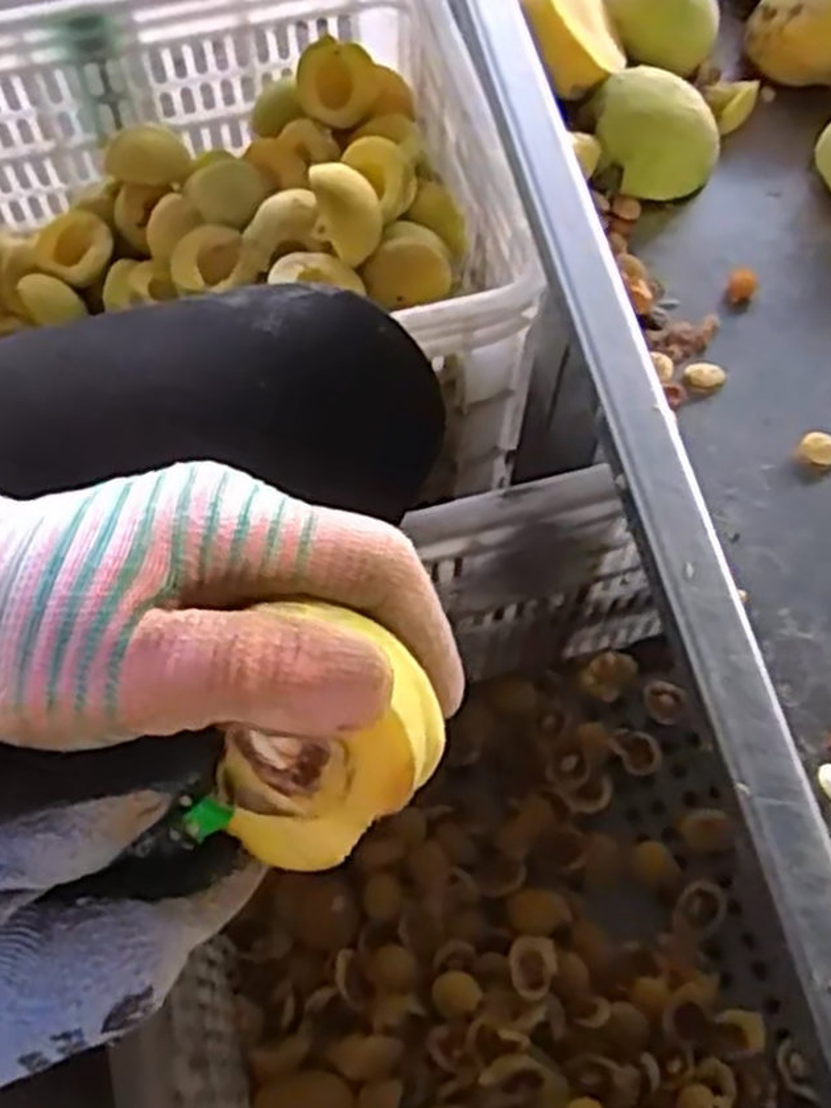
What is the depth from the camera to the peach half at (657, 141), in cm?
46.3
